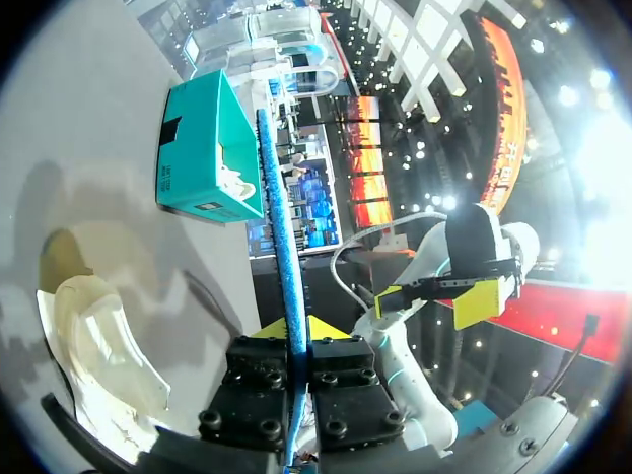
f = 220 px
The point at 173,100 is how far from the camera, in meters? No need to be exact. 0.33 meters
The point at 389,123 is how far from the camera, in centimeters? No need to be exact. 601 centimeters
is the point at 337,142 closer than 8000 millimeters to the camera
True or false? true
